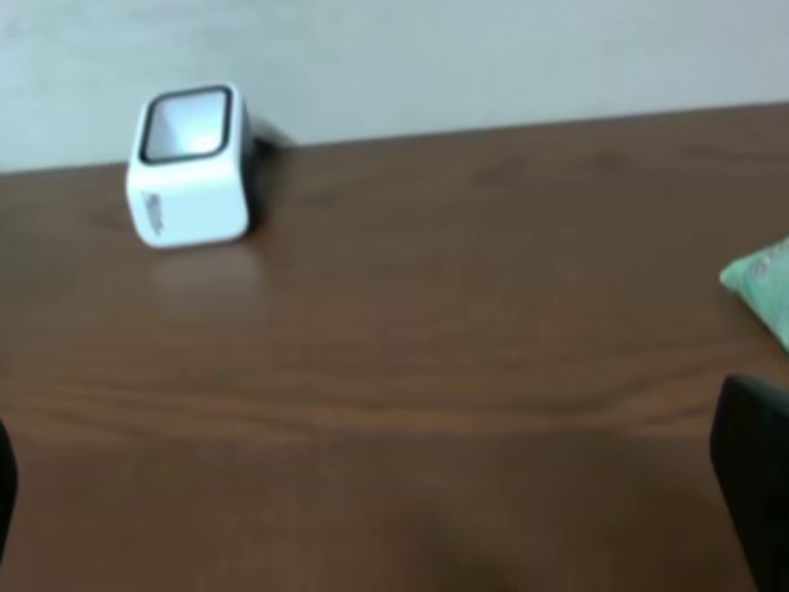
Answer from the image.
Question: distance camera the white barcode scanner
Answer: About 54.3 centimetres

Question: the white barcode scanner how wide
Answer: About 9.1 centimetres

